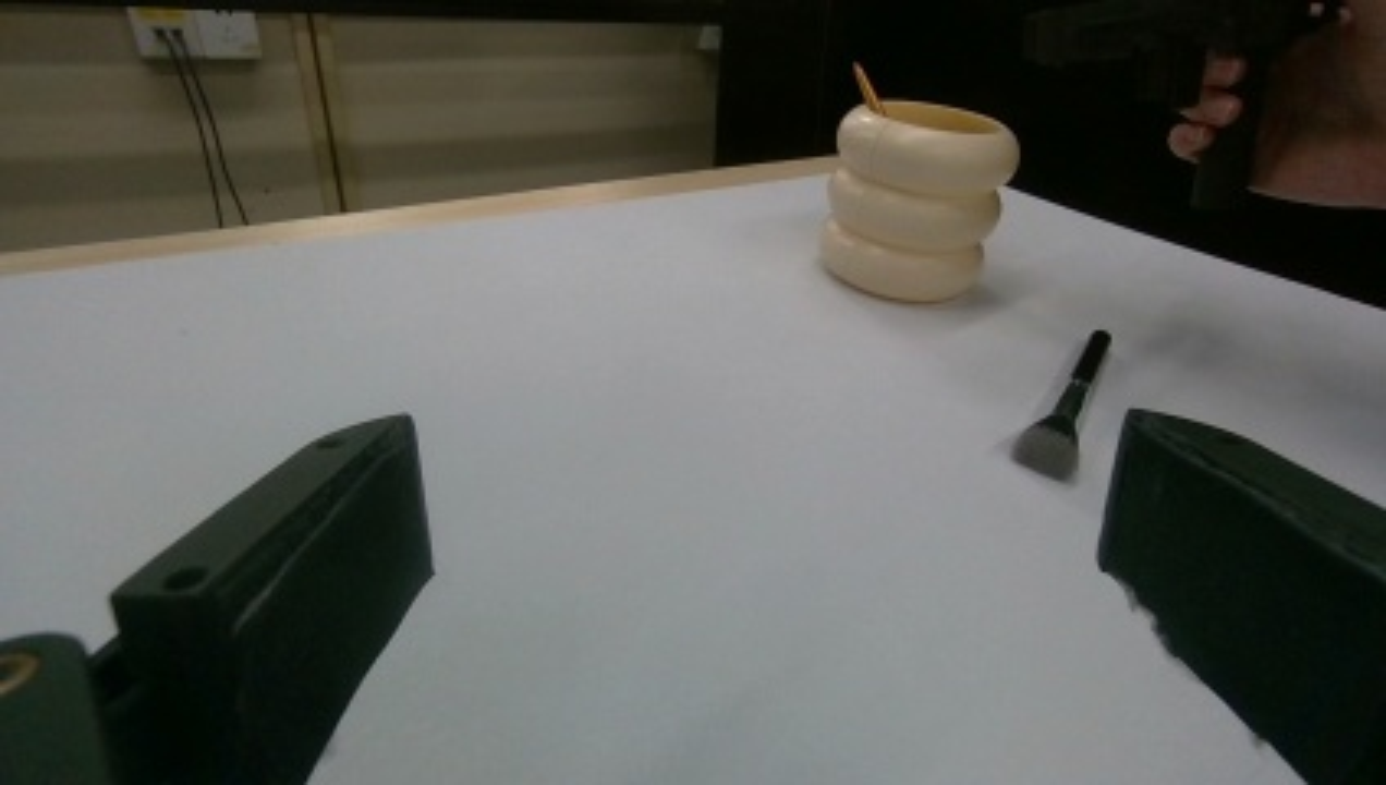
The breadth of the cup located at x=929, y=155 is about 98 millimeters.
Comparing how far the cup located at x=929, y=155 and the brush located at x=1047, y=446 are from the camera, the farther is the cup.
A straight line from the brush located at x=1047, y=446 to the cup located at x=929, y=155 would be 170 millimeters long.
